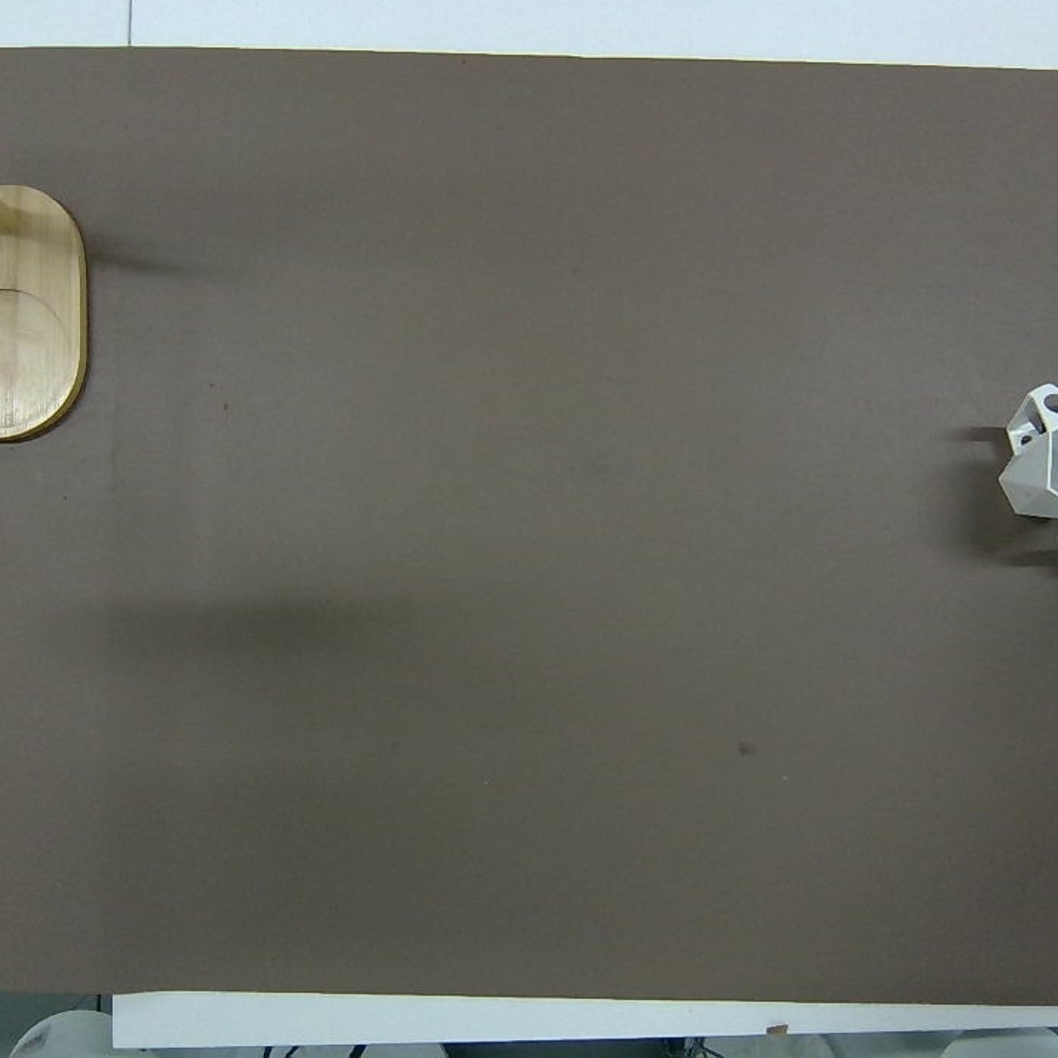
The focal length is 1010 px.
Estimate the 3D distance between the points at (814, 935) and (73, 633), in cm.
65.8
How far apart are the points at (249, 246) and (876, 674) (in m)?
0.65
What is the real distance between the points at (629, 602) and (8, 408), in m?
0.55
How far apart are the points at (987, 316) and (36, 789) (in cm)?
89.0
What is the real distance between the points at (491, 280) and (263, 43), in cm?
29.1
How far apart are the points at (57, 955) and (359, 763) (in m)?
0.28
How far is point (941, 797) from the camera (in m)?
0.84
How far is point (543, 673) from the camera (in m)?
0.84
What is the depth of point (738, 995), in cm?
81.7
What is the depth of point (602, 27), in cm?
88.9
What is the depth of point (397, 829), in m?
0.83
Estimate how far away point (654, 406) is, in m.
0.86
